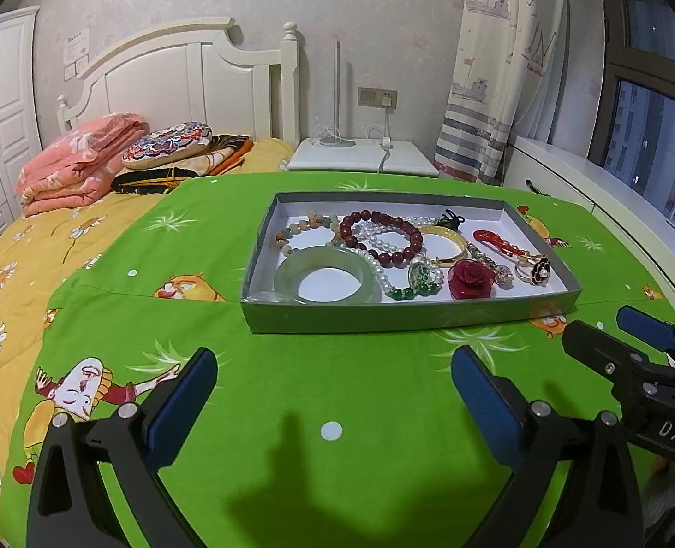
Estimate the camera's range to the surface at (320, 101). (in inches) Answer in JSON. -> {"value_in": 43.6}
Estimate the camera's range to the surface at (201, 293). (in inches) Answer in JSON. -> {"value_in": 8.8}
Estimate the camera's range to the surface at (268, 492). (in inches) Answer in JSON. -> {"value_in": 4.6}
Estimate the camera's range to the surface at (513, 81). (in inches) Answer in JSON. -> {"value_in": 21.5}
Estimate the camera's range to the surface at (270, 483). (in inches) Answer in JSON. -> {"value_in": 4.7}
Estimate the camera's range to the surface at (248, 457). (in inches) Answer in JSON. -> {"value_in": 5.1}
